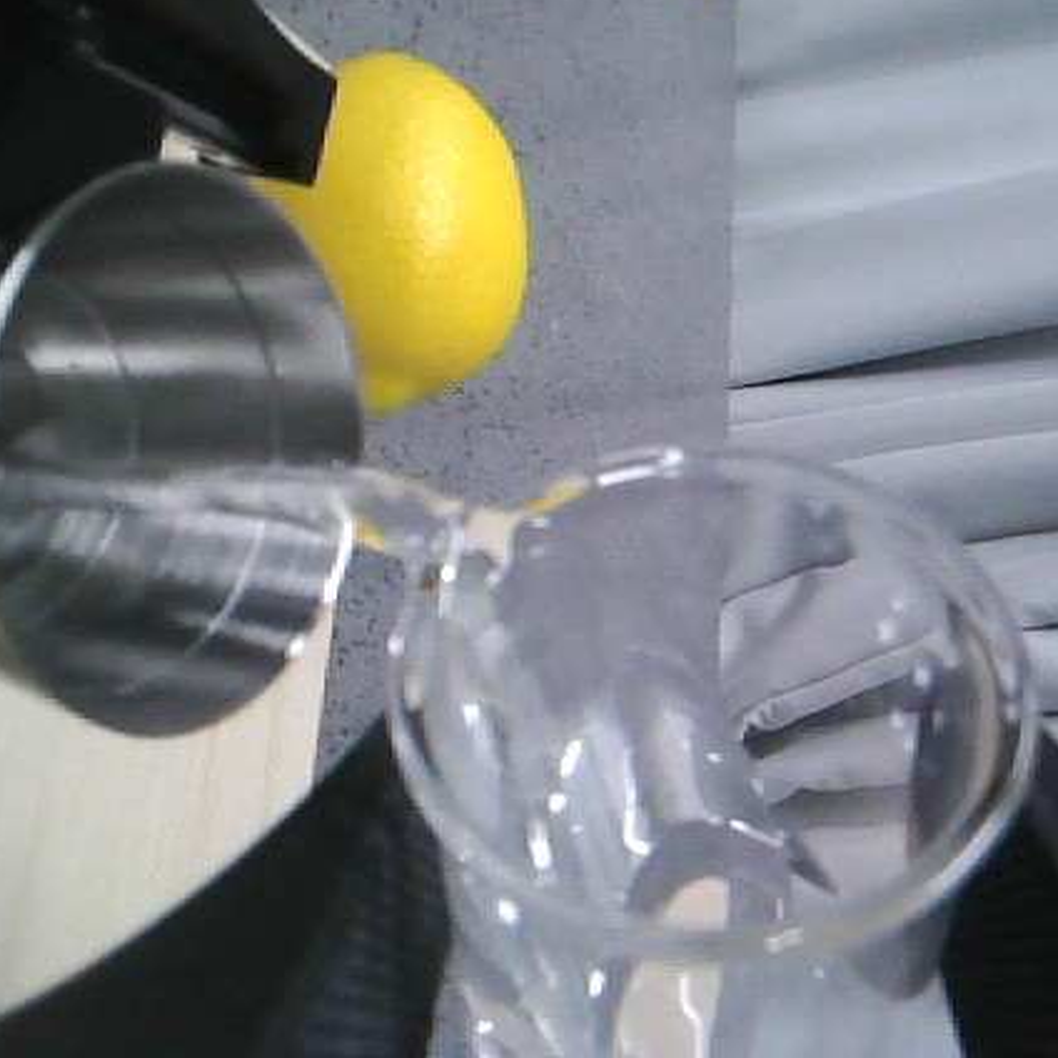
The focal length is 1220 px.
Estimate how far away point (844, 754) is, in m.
0.117
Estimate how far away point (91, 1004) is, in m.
0.066
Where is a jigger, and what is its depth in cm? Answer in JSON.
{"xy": [158, 487], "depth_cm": 11.2}
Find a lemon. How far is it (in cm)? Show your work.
Location: (417, 223)
Endpoints: (341, 65), (478, 367)
Span in pixels = √((478 − 341)² + (367 − 65)²) = 332 px
Actual span ≈ 7.6 cm
Depth = focal length × actual span / span in pixels = 1220 × 7.6 / 332 = 27.9 cm
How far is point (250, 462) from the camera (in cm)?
11.6
